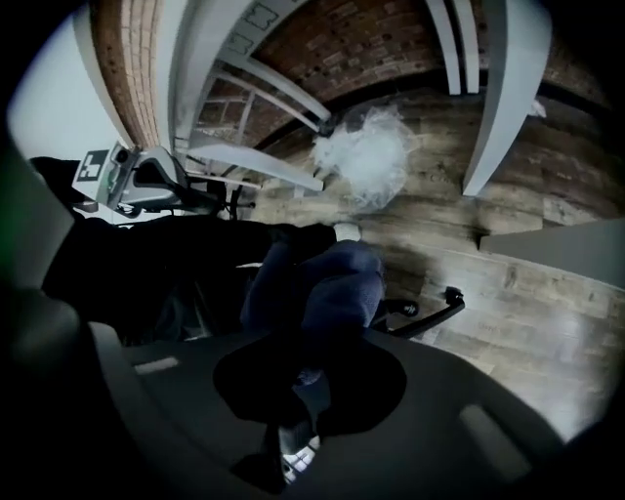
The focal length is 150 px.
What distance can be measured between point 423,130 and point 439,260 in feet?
1.849

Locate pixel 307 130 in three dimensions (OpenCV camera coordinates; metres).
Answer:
(-0.049, -0.890, 0.921)

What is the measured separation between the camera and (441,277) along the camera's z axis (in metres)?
0.465

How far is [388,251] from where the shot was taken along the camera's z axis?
620mm

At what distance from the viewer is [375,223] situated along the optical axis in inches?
25.73

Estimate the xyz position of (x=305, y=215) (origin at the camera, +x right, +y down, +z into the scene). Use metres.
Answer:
(-0.057, -0.232, 0.965)

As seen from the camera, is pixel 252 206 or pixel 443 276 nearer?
pixel 443 276

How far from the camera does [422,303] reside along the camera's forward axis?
1.699ft

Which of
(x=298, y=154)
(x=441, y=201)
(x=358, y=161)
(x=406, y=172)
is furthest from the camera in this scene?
(x=298, y=154)

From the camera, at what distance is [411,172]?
0.519m

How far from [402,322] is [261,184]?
5.238 ft

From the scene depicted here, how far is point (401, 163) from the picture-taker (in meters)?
0.522

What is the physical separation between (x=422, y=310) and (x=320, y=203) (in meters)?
0.764

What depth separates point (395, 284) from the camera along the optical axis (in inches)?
23.57

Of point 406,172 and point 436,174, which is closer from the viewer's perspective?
point 436,174

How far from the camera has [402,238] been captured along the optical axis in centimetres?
57.4

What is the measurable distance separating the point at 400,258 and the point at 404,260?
1.9 centimetres
